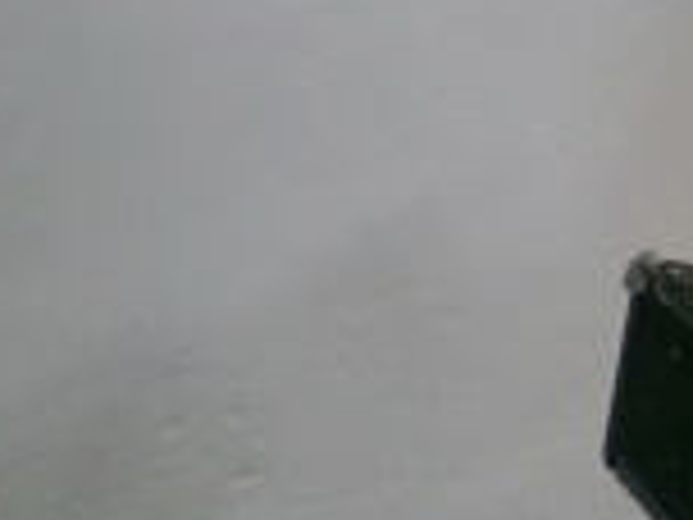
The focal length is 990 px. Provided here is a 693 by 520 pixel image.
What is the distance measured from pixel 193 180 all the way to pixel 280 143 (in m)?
0.02

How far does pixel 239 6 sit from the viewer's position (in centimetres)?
16.9

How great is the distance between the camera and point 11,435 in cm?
12.8

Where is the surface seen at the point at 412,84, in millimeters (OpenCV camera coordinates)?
(10, -29, 172)

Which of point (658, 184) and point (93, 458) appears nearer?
point (93, 458)

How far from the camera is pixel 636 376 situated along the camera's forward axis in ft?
0.35

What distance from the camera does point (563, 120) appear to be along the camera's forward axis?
0.18 m

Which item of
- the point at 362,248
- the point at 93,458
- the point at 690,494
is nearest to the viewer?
the point at 690,494

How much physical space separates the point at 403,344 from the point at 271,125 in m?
0.04

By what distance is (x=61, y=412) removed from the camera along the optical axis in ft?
0.43

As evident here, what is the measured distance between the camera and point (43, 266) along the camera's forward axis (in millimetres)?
140

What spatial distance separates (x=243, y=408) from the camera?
139 mm

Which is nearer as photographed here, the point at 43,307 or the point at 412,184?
the point at 43,307

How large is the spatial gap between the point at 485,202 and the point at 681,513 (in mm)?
75

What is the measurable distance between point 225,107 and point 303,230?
0.080ft

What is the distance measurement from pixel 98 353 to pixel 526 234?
0.234 feet

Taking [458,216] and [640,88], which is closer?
[458,216]

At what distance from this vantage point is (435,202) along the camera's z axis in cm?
16.2

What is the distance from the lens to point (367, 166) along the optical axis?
16.2 cm

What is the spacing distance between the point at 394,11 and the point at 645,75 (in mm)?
46

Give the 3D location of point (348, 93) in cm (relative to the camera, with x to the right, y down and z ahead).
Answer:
(0.0, -2.7, 16.7)

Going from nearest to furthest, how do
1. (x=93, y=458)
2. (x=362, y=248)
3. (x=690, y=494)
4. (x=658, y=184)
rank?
(x=690, y=494), (x=93, y=458), (x=362, y=248), (x=658, y=184)

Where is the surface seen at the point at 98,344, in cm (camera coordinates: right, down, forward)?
(-3.5, 1.2, 13.7)
